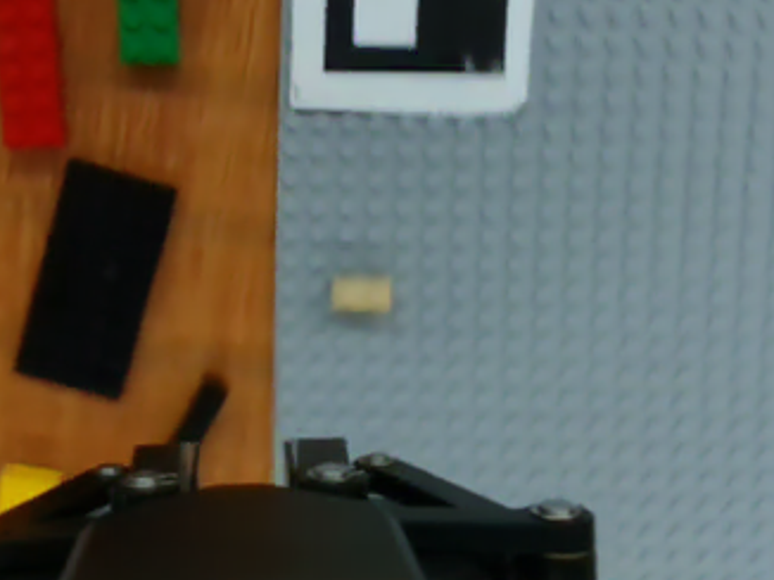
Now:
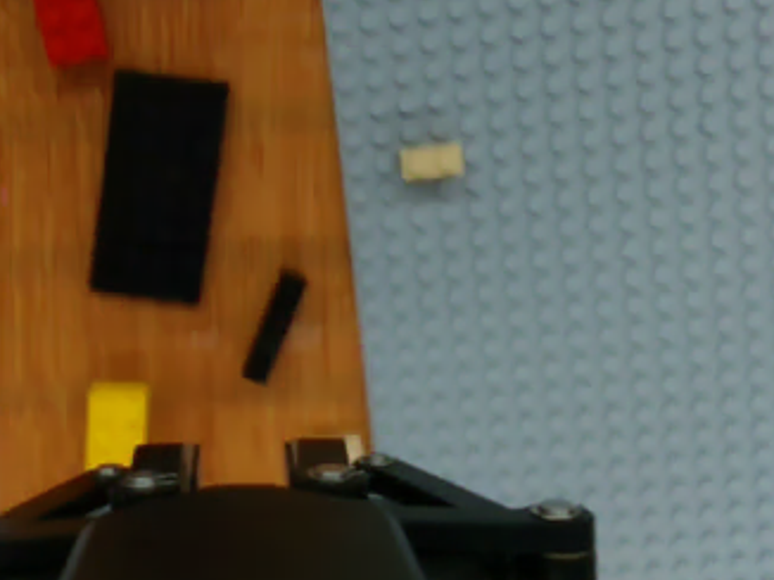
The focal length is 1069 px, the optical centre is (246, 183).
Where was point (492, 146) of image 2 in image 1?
[423, 287]
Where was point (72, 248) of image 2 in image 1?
[1, 324]
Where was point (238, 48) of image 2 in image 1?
[192, 156]
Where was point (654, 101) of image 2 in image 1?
[580, 267]
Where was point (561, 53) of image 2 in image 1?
[498, 209]
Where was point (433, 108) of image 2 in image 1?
[371, 242]
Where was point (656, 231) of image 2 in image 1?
[565, 392]
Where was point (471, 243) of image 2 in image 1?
[388, 377]
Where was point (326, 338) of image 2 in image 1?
[236, 447]
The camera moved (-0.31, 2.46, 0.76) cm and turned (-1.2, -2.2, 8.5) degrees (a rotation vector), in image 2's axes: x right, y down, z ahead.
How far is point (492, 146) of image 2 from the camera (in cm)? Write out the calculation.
Same point in image 1: (423, 287)
Lens distortion: small
Corrected for the turn = (423, 287) rotated by (1.2, 2.2, -8.5) degrees = (477, 235)
Parallax in y = 235 - 146 = 89 px
Pixels from centre = 235 - 183 = 52 px
Depth = (focal length · move down - pixels from centre · move ahead) / parallax = (1069 · 2.46 - 52 · 0.76) / 89 = (2629.74 - 39.52) / 89 = 2590.22 / 89 = 29.1 cm
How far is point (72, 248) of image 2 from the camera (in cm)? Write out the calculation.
Same point in image 1: (1, 324)
Lens distortion: small
Corrected for the turn = (1, 324) rotated by (1.2, 2.2, -8.5) degrees = (66, 332)
Parallax in y = 332 - 248 = 84 px
Pixels from centre = 332 - 183 = 149 px
Depth = (focal length · move down - pixels from centre · move ahead) / parallax = (1069 · 2.46 - 149 · 0.76) / 84 = (2629.74 - 113.24) / 84 = 2516.5 / 84 = 30.0 cm
